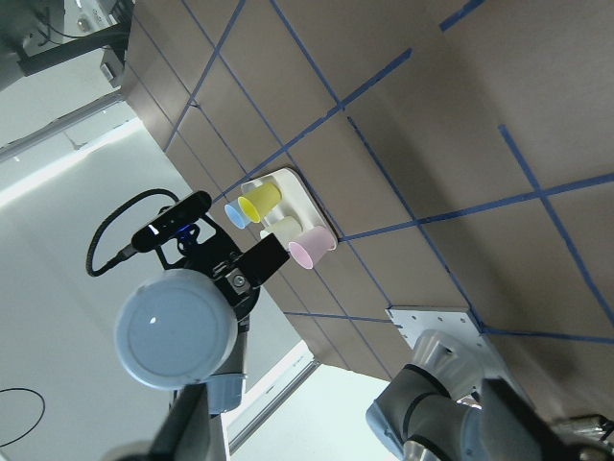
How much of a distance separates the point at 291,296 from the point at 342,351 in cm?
24.2

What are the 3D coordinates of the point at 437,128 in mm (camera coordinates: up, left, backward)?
(146, -183, -628)

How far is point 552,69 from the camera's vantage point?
471 millimetres

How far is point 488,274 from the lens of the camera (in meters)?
0.74

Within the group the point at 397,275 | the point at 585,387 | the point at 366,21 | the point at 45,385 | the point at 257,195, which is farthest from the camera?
the point at 45,385

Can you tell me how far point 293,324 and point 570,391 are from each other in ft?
3.31

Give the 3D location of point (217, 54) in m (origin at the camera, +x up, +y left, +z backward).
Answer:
(0.362, 0.185, -0.906)

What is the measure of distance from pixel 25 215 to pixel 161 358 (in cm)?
215.7

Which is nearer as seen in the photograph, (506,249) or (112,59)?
(506,249)

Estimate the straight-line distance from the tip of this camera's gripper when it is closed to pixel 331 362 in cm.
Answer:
149.6

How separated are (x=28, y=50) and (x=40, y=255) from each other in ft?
3.93

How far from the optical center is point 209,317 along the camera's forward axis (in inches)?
13.63

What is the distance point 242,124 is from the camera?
1012 mm

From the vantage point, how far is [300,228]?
3.641ft

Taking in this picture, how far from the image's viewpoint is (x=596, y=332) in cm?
65.0

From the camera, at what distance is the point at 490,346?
83.4cm

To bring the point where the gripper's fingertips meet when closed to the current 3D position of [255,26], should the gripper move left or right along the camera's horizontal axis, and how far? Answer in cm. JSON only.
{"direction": "left", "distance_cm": 10.3}

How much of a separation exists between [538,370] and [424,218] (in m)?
0.34

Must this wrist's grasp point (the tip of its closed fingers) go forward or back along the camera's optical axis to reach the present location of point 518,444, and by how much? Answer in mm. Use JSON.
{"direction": "back", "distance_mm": 41}

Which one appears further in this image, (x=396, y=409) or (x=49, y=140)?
(x=49, y=140)

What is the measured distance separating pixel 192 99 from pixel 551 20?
0.86 m

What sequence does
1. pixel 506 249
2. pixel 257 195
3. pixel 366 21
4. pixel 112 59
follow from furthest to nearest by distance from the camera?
1. pixel 112 59
2. pixel 257 195
3. pixel 506 249
4. pixel 366 21

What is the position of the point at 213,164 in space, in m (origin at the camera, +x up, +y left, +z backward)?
(0.192, 0.269, -1.268)

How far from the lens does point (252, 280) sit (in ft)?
1.28

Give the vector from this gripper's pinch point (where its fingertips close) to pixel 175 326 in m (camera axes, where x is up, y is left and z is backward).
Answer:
(-0.014, 0.114, -0.180)

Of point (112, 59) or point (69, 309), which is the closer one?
point (112, 59)

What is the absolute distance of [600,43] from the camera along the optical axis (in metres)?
0.42
